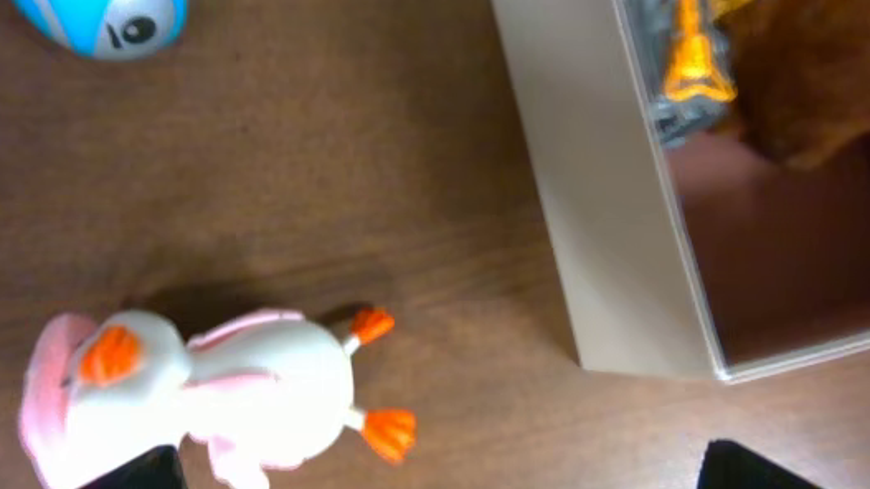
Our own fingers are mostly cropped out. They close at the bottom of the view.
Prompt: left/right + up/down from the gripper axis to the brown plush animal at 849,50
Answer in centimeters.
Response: right by 16.1 cm / up by 6.2 cm

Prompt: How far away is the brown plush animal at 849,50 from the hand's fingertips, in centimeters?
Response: 23.6 cm

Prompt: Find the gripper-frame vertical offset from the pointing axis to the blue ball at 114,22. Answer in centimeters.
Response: up by 7.2 cm

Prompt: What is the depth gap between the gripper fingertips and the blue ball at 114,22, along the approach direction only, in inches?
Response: 5.4 in

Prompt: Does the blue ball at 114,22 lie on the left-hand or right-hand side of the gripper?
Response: left

